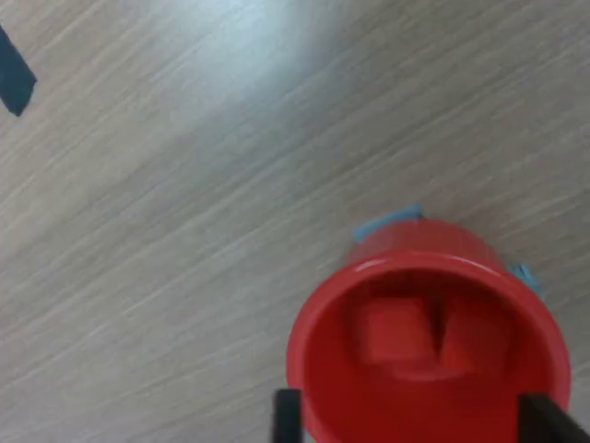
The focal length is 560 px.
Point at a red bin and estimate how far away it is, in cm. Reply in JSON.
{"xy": [313, 370], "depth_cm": 21.4}
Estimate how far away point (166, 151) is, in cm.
27.3
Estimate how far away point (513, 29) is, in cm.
22.8
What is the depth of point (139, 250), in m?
0.291
